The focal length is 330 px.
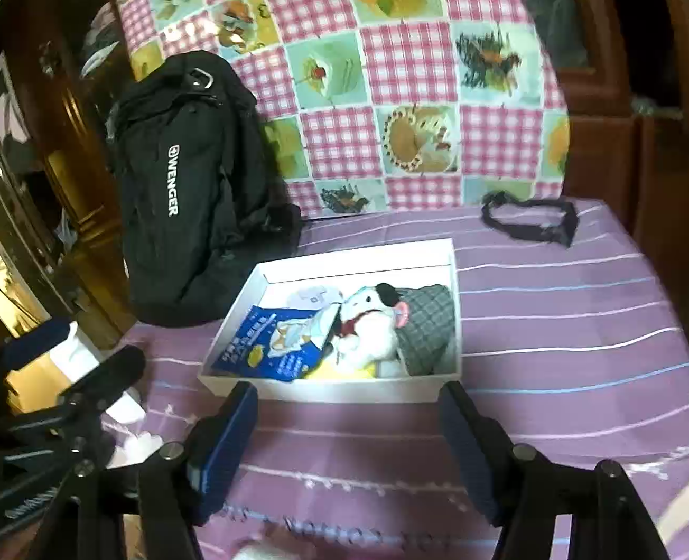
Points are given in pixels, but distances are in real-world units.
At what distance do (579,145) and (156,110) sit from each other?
682 mm

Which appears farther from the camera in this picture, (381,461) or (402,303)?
(402,303)

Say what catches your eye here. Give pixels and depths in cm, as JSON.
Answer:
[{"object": "blue eye-mask packet", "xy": [276, 348], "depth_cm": 30.4}, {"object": "bench", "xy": [561, 326], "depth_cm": 26.3}, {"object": "white plush dog", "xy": [371, 326], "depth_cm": 26.4}]

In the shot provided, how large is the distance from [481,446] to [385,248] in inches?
13.06

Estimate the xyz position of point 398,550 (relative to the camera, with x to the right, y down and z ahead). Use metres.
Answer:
(0.037, 0.183, 0.161)

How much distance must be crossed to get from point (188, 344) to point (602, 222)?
631mm

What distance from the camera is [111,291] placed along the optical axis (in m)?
1.14

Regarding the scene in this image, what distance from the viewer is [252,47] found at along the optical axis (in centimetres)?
40.9

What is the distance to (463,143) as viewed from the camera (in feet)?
1.38

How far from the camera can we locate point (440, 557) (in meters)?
0.15

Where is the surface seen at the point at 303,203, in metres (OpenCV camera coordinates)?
(-0.076, -0.144, 0.590)

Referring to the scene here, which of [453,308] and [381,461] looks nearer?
[381,461]

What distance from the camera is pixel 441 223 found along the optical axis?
18.70 inches

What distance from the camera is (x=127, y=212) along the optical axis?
1.586 feet

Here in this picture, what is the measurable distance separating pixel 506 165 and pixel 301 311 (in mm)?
367

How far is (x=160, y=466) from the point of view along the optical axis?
0.203 ft

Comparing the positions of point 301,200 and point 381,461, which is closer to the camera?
point 381,461

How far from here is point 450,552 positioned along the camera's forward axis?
149 millimetres
